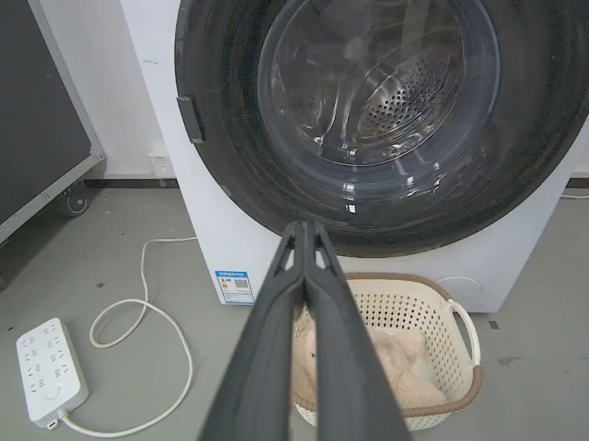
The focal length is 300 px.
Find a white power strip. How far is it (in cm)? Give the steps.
Pixel: (54, 384)
Edges: (23, 384), (79, 365)
Size in pixels = √((79 - 23)² + (384 - 365)²) = 59 px
Real size ≈ 11.2 cm
Depth = focal length · real size / size in pixels = 300 · 11.2 / 59 = 56.9 cm
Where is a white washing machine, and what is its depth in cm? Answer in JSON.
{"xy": [387, 117], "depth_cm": 44.1}
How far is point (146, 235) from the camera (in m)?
0.964
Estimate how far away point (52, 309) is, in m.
0.751
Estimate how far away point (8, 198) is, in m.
0.784
